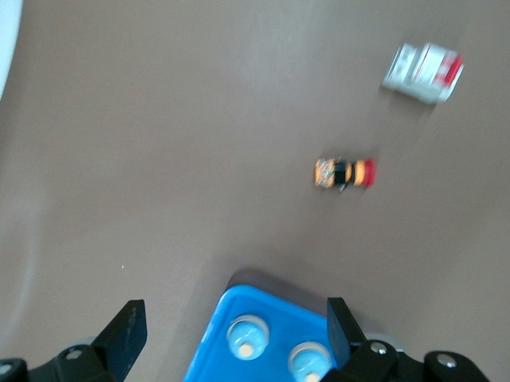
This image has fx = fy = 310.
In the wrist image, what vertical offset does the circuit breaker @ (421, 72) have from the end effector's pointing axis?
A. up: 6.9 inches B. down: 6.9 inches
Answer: A. up: 6.9 inches
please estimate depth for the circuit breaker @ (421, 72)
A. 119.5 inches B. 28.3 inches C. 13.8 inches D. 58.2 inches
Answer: C. 13.8 inches
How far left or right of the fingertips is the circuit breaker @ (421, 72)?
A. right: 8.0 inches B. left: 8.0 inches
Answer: A. right: 8.0 inches
